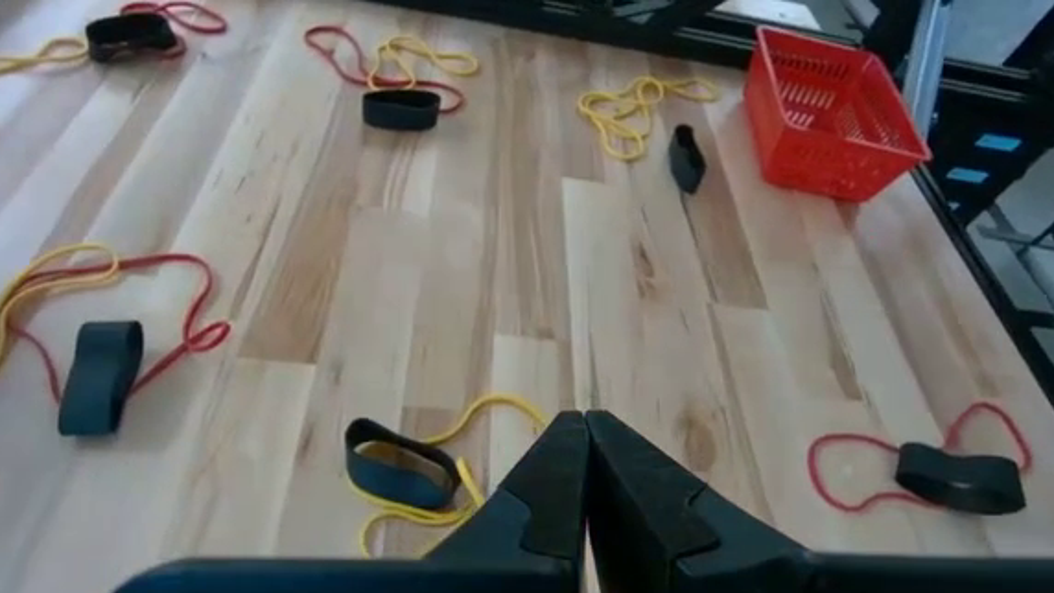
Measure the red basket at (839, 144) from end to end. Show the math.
Physical size: about 13.3 cm
Edges: (747, 100), (920, 138)
Size in the image = sqrt((920 - 747)^2 + (138 - 100)^2) = 177 px
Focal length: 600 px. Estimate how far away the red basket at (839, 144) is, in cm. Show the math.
Distance = focal length * physical size / size in the image = 600 * 13.3 / 177 = 45.1 cm
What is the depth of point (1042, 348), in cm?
41.0
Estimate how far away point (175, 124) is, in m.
0.380
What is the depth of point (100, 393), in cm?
25.0
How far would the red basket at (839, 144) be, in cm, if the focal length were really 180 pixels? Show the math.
Distance = focal length * physical size / size in the image = 180 * 13.3 / 177 = 13.5 cm
